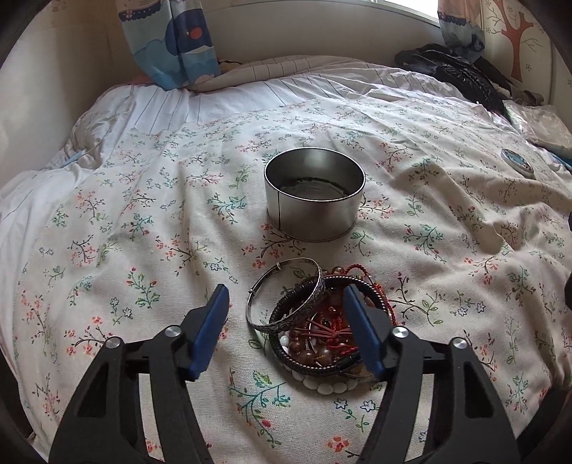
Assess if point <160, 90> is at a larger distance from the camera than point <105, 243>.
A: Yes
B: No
A

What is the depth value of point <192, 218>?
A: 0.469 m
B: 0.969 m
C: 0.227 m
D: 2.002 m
C

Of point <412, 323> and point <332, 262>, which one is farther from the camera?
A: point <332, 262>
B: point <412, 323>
A

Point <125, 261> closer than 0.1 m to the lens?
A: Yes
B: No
B

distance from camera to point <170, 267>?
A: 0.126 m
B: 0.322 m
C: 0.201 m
C

